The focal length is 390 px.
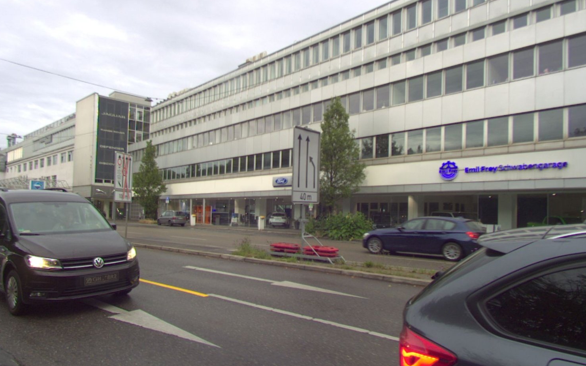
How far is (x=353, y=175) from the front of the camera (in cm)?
3005

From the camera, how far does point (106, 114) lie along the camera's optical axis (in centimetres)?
6009

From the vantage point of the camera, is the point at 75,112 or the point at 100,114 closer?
the point at 100,114

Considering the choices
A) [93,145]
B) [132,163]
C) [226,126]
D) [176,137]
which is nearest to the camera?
[132,163]

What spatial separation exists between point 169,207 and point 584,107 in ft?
151

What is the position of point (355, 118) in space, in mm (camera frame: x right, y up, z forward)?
(4682, 4729, 30436)

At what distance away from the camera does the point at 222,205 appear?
68.1m

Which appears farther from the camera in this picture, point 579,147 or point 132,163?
point 579,147

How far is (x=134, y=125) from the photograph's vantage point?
208 ft

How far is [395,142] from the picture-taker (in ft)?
99.9

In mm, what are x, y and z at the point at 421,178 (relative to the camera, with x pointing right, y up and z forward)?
(8246, 279, 26291)

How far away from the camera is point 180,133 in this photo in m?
49.6

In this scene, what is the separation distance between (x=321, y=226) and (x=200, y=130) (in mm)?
23253

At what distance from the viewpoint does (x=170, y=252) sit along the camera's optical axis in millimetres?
12410

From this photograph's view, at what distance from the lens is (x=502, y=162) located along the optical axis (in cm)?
2303

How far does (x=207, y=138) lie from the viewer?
162 feet

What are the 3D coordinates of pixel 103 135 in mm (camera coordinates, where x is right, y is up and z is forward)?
(-29524, 7223, 59621)

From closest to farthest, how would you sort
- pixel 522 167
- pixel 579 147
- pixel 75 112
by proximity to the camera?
pixel 579 147 < pixel 522 167 < pixel 75 112

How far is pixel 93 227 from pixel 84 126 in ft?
205

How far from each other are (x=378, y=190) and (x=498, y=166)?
7756mm

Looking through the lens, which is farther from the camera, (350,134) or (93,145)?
(93,145)

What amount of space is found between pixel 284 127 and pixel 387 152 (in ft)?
30.8

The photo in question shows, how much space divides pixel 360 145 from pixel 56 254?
26740 mm
